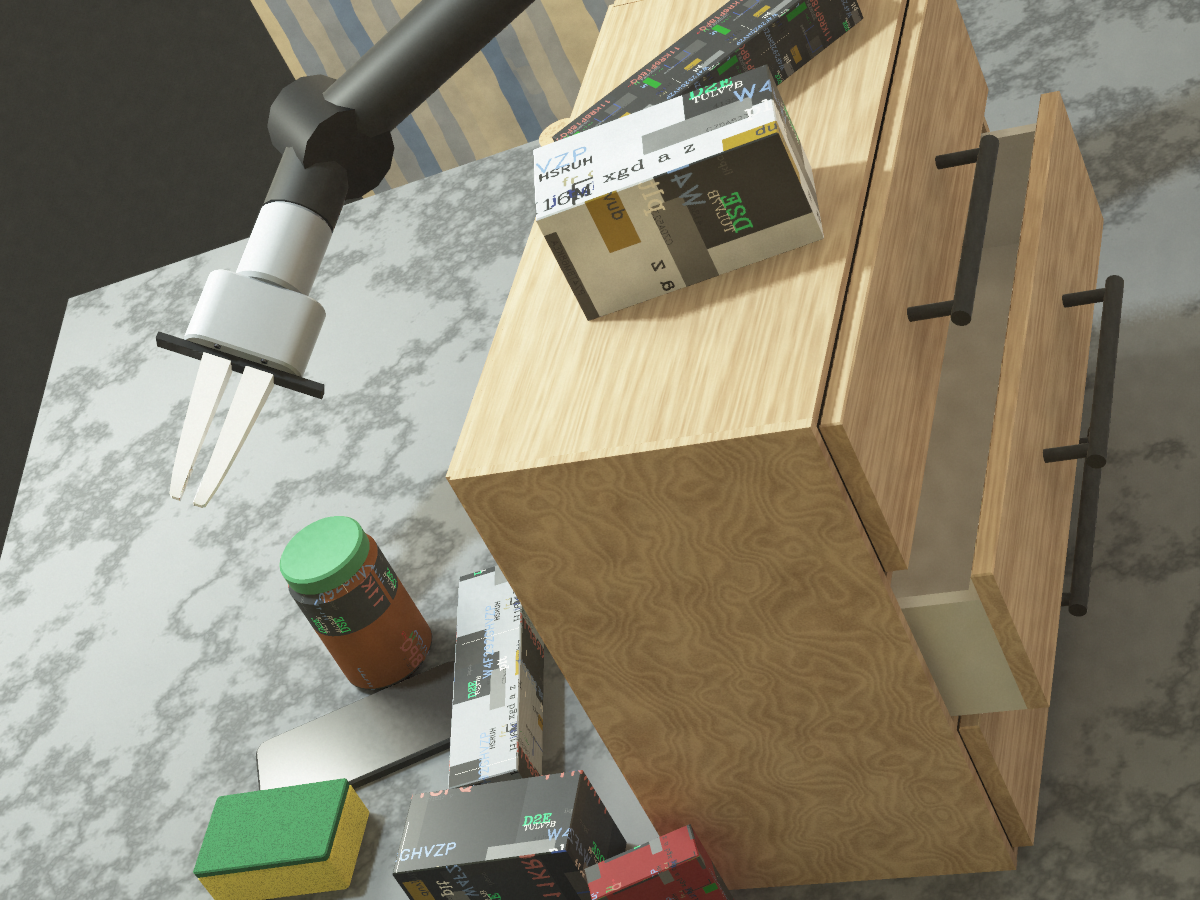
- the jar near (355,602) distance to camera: 174 centimetres
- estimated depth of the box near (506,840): 154 centimetres
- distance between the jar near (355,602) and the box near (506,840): 26 centimetres
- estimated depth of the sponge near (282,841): 167 centimetres
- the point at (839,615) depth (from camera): 135 centimetres
